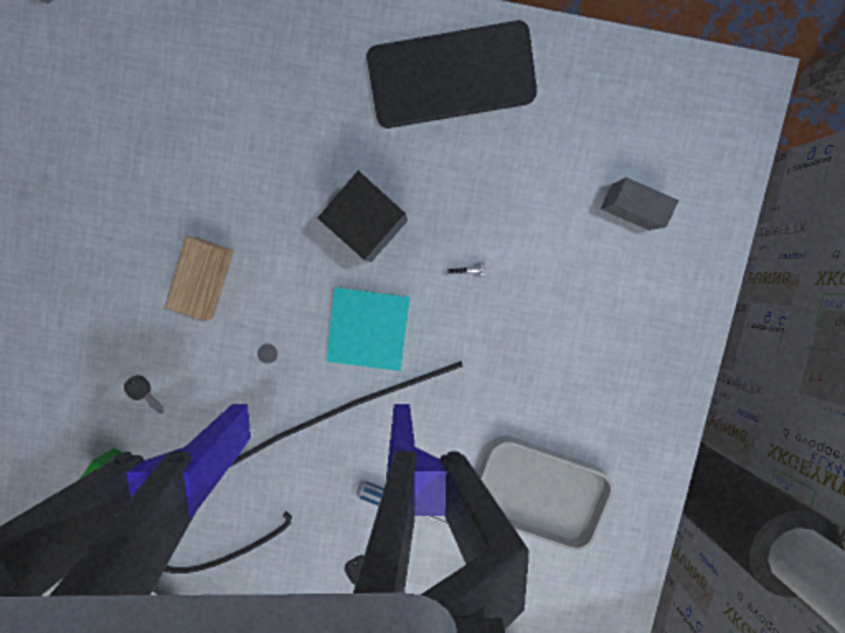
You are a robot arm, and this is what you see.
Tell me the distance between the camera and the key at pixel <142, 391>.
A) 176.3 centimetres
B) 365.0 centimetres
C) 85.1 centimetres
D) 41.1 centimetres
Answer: D)
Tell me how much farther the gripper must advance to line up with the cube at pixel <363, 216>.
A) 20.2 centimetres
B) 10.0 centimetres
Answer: A)
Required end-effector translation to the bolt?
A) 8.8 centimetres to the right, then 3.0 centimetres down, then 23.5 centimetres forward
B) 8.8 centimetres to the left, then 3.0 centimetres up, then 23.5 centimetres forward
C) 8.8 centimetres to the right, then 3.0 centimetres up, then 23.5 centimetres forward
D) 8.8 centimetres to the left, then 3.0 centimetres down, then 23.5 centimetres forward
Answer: C)
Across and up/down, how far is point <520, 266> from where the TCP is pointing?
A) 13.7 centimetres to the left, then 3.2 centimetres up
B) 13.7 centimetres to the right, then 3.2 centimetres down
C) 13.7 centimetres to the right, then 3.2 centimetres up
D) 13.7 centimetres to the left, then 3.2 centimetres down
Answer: C)
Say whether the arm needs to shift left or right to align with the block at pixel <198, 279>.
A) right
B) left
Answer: B)
